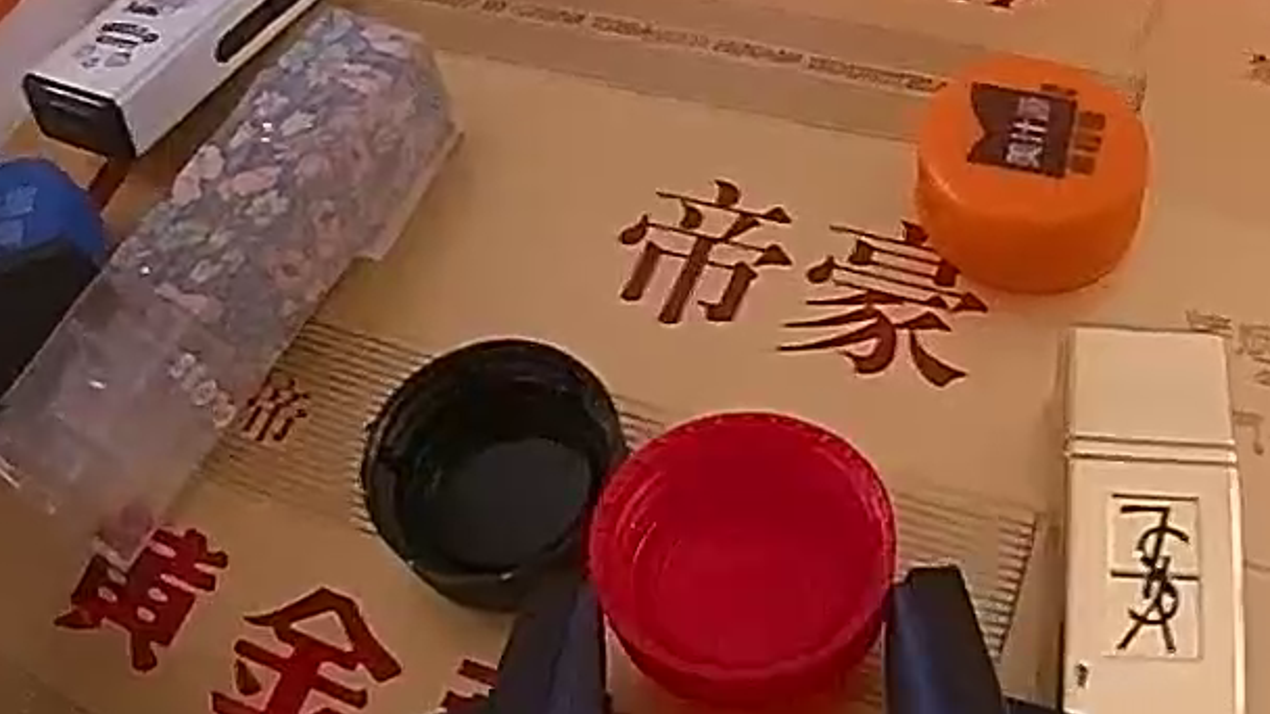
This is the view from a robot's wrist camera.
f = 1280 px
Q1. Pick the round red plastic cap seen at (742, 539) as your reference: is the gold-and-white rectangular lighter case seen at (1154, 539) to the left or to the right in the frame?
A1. right

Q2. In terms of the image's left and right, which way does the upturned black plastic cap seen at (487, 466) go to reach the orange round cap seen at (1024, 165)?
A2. right

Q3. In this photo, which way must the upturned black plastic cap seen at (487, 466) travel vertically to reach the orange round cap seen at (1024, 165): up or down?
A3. up

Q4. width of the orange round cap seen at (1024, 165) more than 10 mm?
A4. yes

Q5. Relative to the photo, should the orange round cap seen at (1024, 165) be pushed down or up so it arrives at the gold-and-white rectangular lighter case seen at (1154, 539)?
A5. down

